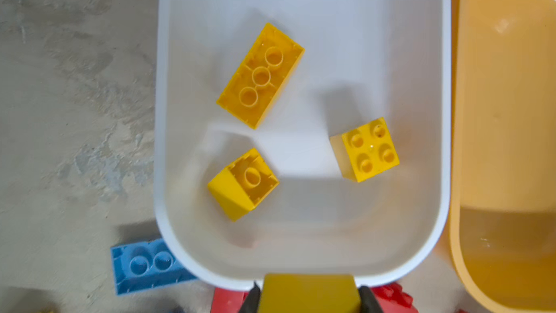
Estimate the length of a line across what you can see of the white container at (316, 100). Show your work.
Real span ~ 16.5 cm
Edges: (156, 100), (450, 100)
Span in pixels = 450 - 156 = 294 px
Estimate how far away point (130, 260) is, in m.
0.19
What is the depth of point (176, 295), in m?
0.20
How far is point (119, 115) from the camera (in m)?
0.20
